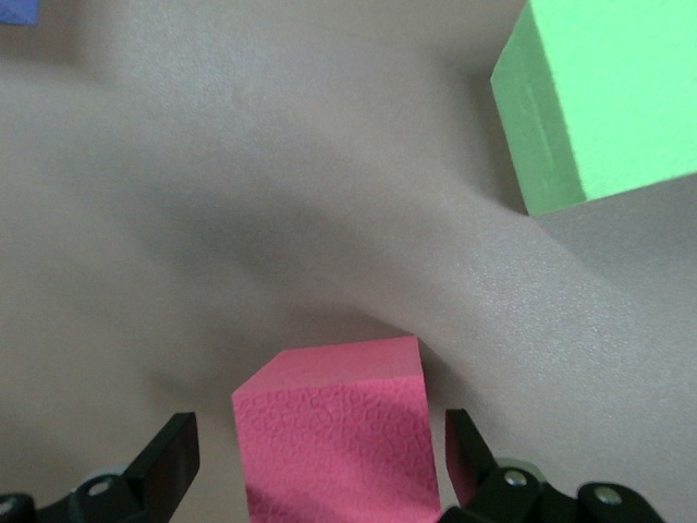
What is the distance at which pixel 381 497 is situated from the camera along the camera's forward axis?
4.89 inches

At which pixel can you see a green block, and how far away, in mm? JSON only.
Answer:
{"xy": [604, 104], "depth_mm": 113}

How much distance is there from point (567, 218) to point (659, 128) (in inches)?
2.50

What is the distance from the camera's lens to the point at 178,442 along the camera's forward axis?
131 mm

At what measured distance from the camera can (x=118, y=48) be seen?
0.195m

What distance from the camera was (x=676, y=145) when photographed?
111 mm

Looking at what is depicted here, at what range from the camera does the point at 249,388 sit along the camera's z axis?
13.5 cm

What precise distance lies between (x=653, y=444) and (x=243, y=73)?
0.768 feet

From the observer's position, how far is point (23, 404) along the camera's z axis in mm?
205

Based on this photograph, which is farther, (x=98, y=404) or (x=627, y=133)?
(x=98, y=404)

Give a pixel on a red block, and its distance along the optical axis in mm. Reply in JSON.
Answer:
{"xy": [339, 437], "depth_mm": 126}

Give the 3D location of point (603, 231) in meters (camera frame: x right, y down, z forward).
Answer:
(0.103, -0.013, 0.170)

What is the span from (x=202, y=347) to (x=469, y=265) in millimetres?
125

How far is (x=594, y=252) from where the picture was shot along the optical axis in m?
0.171

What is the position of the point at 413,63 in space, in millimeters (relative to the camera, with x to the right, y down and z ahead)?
(26, -85, 178)

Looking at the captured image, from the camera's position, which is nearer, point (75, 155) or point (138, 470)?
point (138, 470)

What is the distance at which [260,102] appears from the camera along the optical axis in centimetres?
18.7

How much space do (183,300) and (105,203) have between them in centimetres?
6.0

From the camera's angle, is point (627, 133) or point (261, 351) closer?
point (627, 133)
